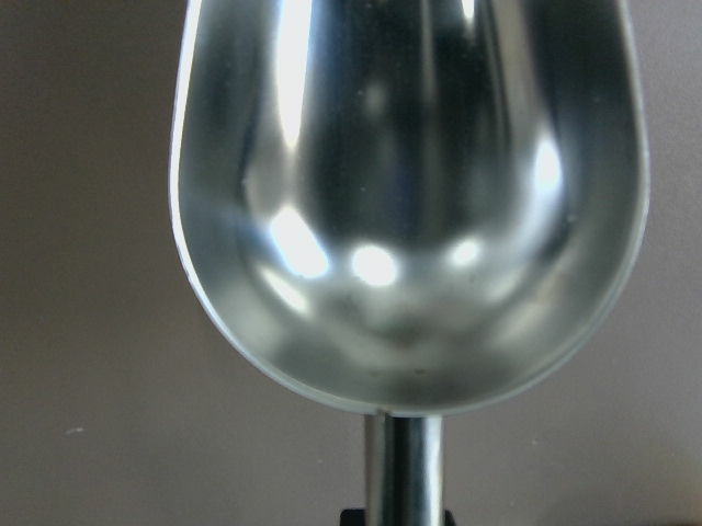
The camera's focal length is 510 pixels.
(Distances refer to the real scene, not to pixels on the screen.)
Prompt: How far is the point at <507, 511> to the point at <525, 146>?
Response: 19.5 centimetres

Prompt: Please tell me whether the point at <368, 203> or the point at <507, 511> is farther from the camera.
Response: the point at <507, 511>

Prompt: Length of the straight line joining the point at <437, 47> and the point at <67, 145>?
Response: 11.7 centimetres

Prompt: Which is at a greater distance from the camera, the point at <329, 491> or the point at <67, 145>?
Response: the point at <329, 491>

Prompt: Give me the direct distance from the point at <368, 203> to the point at <316, 475>.
Response: 14.8 centimetres

Prompt: Need depth of the point at <316, 475> from the camera.
Response: 22.2 centimetres

